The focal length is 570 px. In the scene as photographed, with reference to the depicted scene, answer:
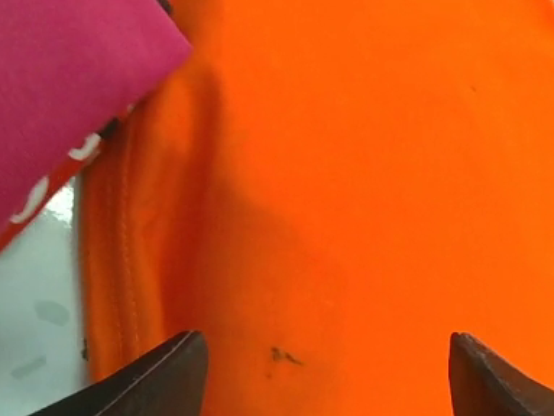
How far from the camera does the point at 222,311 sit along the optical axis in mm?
211

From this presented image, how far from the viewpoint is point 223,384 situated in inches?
8.23

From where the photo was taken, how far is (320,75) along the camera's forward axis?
0.815 ft

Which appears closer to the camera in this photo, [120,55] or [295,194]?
[120,55]

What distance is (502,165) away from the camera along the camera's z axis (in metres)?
0.328

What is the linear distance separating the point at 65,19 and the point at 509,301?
28.4 cm

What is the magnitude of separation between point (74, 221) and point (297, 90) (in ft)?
0.334

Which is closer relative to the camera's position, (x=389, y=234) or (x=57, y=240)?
(x=57, y=240)

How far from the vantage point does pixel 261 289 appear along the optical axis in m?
0.220

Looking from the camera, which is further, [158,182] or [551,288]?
[551,288]

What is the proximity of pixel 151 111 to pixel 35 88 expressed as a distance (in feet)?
0.209

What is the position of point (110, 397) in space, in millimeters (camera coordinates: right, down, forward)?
(-28, 33, 99)

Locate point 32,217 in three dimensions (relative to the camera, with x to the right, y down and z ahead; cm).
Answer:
(-7.1, 0.3, 17.6)

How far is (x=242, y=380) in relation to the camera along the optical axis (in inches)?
8.41

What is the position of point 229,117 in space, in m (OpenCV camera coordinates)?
(-0.017, -0.033, 0.218)

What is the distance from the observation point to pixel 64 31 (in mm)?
145

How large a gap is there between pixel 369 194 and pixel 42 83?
15.5 centimetres

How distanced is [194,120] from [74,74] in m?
0.068

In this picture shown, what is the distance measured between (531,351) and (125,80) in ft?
0.992

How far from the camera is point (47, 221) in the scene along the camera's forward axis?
19.4 centimetres

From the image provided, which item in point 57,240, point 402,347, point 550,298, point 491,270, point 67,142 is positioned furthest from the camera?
point 550,298

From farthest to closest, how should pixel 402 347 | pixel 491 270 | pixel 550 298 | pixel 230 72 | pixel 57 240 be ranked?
pixel 550 298, pixel 491 270, pixel 402 347, pixel 230 72, pixel 57 240

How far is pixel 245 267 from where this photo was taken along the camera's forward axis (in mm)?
216
